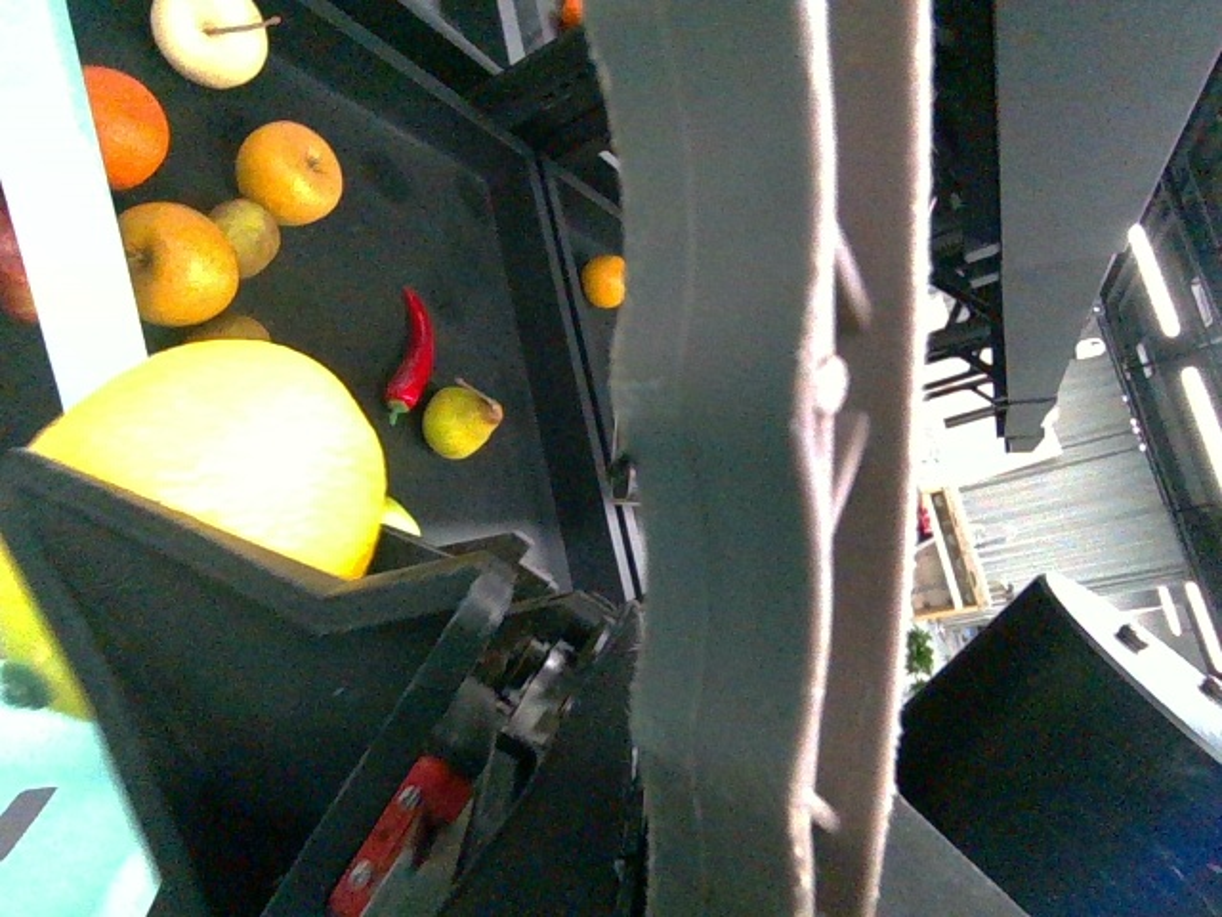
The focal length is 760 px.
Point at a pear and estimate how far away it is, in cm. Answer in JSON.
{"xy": [461, 415], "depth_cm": 73.0}
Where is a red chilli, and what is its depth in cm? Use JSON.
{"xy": [409, 381], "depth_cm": 71.9}
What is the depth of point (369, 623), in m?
0.099
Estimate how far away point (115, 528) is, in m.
0.110
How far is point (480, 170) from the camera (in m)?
0.959
